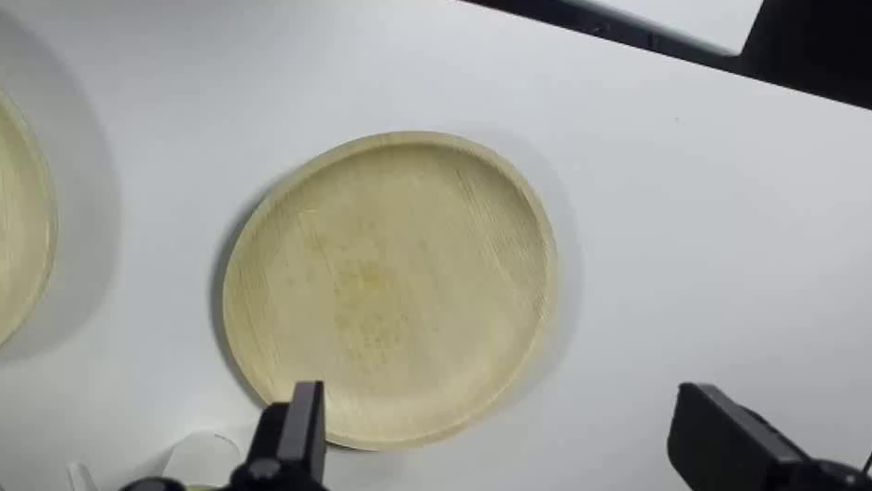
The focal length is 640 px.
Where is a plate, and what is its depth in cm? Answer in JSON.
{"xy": [394, 288], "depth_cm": 48.8}
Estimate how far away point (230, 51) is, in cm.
41.5
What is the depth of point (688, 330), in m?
0.550
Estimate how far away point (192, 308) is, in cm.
47.2
